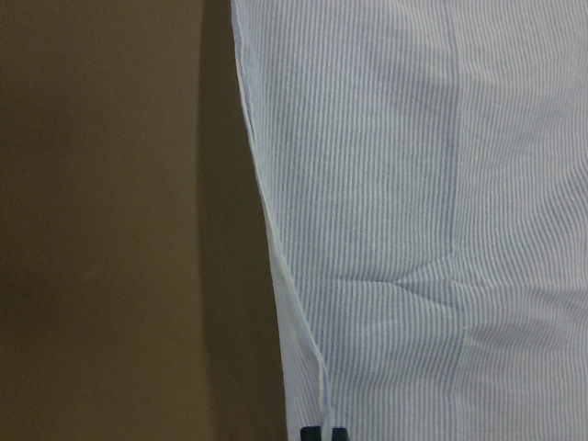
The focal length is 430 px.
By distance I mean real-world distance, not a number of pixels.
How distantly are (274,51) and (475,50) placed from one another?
0.111 meters

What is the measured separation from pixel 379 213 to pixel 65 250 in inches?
5.64

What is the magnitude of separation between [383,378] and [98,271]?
13.6 cm

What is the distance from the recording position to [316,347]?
0.188m

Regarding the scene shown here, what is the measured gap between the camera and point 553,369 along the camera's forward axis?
0.216 m

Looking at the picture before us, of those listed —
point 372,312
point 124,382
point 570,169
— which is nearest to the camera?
point 124,382

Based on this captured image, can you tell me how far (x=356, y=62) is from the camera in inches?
8.71

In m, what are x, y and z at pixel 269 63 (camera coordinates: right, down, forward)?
(-0.012, -0.079, 0.212)

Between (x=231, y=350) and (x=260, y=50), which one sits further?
(x=260, y=50)

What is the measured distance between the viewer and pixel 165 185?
0.195m

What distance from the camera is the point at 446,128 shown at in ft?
0.731

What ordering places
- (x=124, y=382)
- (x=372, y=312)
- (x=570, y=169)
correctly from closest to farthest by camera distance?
1. (x=124, y=382)
2. (x=372, y=312)
3. (x=570, y=169)

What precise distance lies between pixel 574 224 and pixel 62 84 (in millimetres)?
264

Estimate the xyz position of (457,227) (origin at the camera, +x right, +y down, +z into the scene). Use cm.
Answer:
(8.2, 0.2, 21.7)

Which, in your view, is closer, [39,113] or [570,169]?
[39,113]

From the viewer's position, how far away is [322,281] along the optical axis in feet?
0.657

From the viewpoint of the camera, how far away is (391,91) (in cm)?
22.2

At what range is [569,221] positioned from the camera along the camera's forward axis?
22.7 centimetres

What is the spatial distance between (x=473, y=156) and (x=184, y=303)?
16.3 cm

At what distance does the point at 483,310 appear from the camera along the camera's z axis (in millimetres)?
207

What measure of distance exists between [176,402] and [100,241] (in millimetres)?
77

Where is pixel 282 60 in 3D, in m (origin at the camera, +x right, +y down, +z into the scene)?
(-0.006, -0.081, 0.213)
